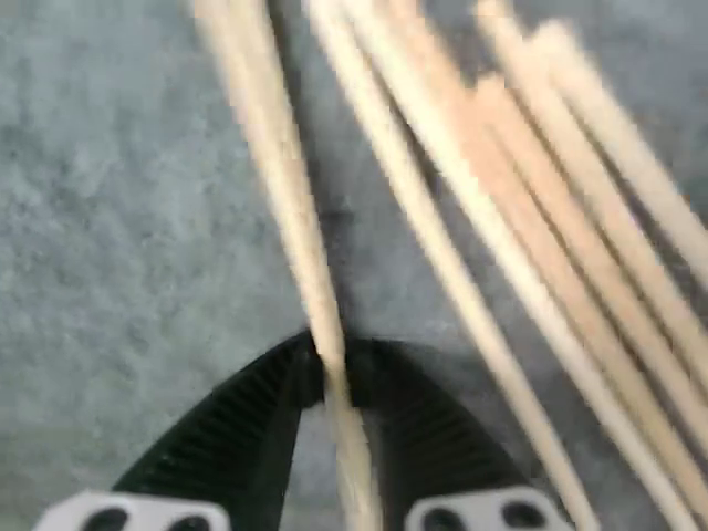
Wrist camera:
(1) Estimate the camera's range to pixel 100,500.
Solution: The range from the camera to pixel 100,500 is 74 millimetres.
(2) Compute the depth of pixel 105,95 in camera coordinates.
Solution: Along the camera's viewing axis, pixel 105,95 is 106 millimetres out.
(3) Find the distance between pixel 647,157 and the camera.
Solution: Relative to the camera, pixel 647,157 sits at a depth of 99 millimetres.
(4) Which one is more in the foreground, pixel 290,208 or pixel 185,399?
Solution: Between pixel 290,208 and pixel 185,399, the one more in the foreground is pixel 290,208.
(5) Give me the range from the camera to pixel 334,136.
Solution: The range from the camera to pixel 334,136 is 107 millimetres.
(6) Would you say pixel 604,20 lies more than 200 millimetres from where the camera is?
Solution: no
